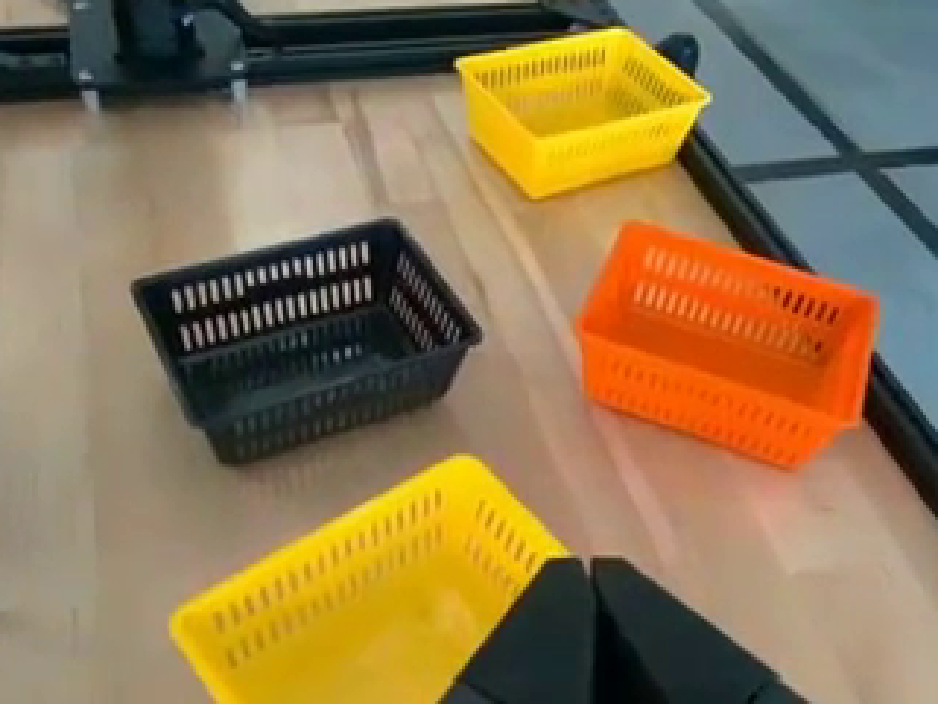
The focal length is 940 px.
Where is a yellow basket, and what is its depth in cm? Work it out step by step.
Pixel: (582, 106)
Edges: (471, 134), (699, 86)
Size in the image = sqrt((699 - 471)^2 + (134 - 86)^2) = 233 px
Physical size: about 17.5 cm
Depth = focal length * physical size / size in the image = 940 * 17.5 / 233 = 70.6 cm
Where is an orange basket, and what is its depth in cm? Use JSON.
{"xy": [726, 340], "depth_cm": 59.0}
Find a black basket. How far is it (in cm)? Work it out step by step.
Pixel: (317, 331)
Edges: (173, 378), (451, 289)
Size in the image = sqrt((451 - 173)^2 + (378 - 289)^2) = 292 px
Physical size: about 16.5 cm
Depth = focal length * physical size / size in the image = 940 * 16.5 / 292 = 53.1 cm
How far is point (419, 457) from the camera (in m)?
0.509
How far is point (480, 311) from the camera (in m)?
0.592
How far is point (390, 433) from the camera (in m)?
0.518
